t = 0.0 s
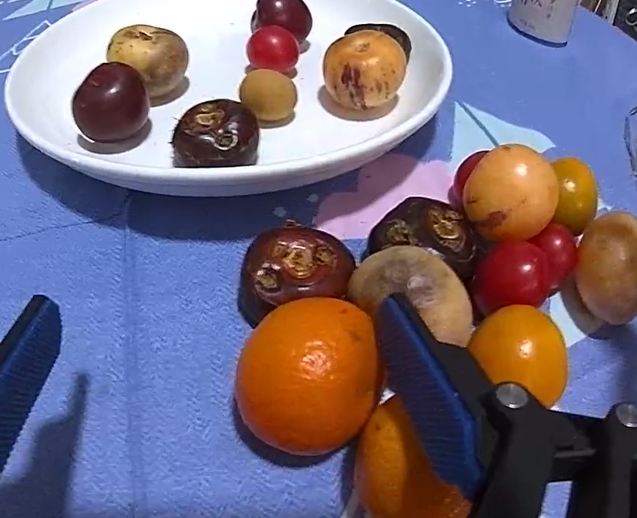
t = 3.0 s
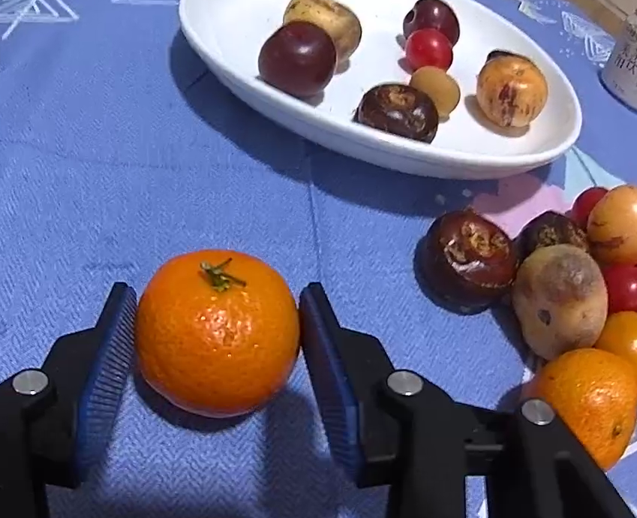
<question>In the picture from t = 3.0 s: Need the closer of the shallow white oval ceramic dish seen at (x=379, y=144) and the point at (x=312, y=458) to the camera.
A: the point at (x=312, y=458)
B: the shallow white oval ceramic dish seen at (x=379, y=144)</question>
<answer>A</answer>
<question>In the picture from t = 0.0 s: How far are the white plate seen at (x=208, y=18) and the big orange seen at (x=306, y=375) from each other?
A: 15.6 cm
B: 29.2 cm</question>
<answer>B</answer>
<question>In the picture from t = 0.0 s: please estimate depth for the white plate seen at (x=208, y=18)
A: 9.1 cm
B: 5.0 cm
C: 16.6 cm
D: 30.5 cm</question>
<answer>D</answer>
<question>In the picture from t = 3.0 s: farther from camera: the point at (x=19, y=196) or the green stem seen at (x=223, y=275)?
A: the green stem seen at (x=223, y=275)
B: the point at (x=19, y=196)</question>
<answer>B</answer>
